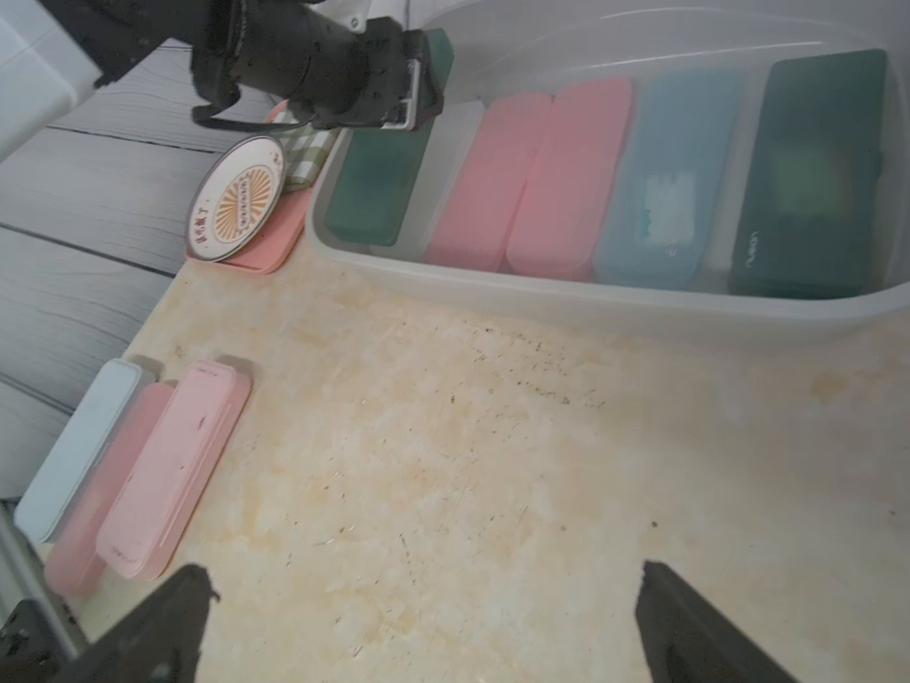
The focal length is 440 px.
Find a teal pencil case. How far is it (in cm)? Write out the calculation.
Position in the image: (657, 226)
Edges: (620, 163), (717, 190)
Size in pixels = √((717 - 620)² + (190 - 163)²) = 101 px
Real size ≈ 7.7 cm
Depth = focal length · real size / size in pixels = 440 · 7.7 / 101 = 33.5 cm
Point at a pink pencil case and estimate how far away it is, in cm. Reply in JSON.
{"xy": [143, 525], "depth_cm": 42.6}
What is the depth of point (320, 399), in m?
0.431
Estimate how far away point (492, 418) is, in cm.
34.6
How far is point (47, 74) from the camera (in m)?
0.195
